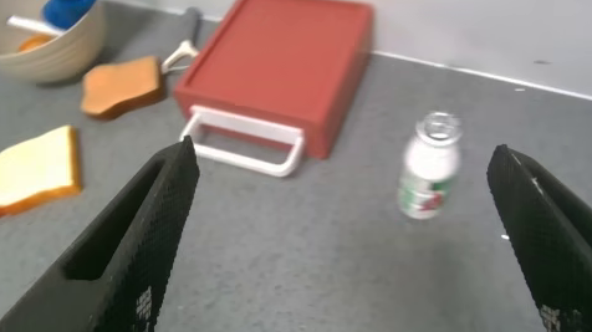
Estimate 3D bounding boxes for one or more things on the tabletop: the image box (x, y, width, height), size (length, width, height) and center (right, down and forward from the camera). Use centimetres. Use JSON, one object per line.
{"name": "white bottle", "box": [398, 112, 63, 107], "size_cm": [4.6, 4.1, 14.1], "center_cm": [12.8, 1.2, 39.5]}

